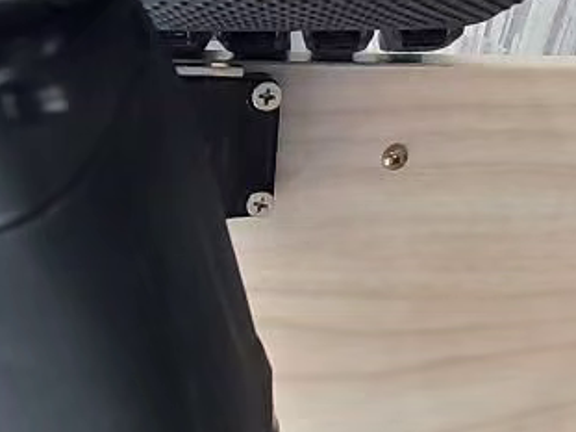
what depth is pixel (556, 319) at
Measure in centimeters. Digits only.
21.6

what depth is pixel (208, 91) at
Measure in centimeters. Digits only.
12.4

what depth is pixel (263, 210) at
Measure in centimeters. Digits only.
15.0

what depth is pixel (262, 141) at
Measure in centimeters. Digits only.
13.5

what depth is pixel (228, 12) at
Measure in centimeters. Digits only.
8.9

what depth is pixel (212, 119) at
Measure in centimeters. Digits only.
12.8

